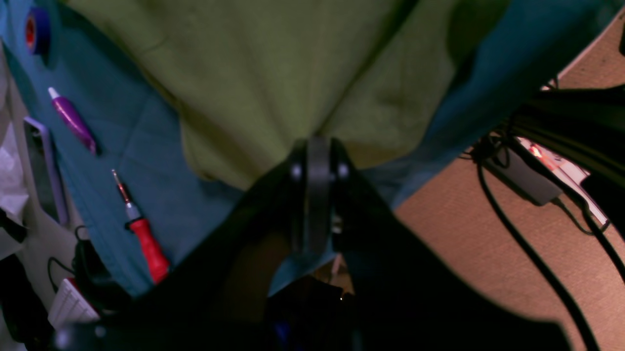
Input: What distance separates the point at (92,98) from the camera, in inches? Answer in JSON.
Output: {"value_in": 10.6}
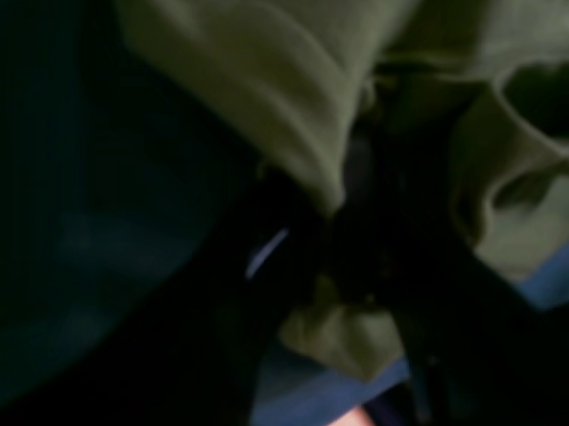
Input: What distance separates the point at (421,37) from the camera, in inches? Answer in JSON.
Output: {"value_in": 5.1}
